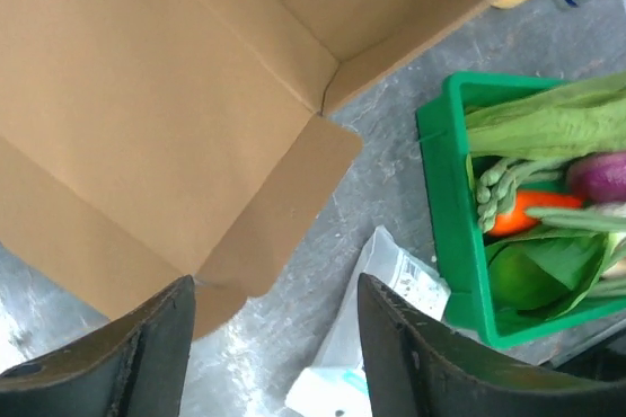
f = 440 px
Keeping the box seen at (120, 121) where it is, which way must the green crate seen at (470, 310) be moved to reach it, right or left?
left
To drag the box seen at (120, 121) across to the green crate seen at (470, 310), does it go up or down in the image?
down
